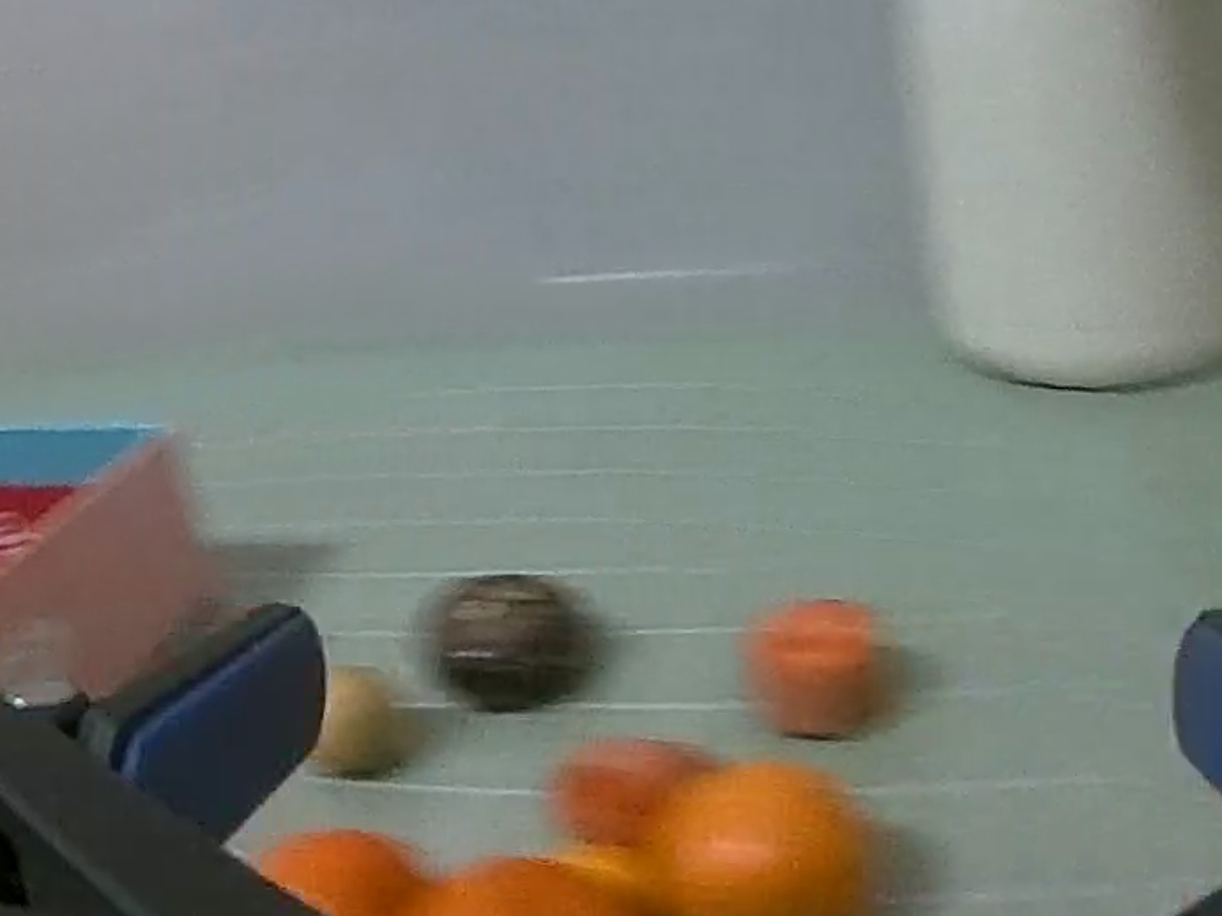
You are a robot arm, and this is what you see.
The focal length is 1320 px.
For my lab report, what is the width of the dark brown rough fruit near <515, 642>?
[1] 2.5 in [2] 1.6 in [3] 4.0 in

[2] 1.6 in

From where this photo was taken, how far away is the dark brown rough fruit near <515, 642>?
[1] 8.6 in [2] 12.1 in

[2] 12.1 in

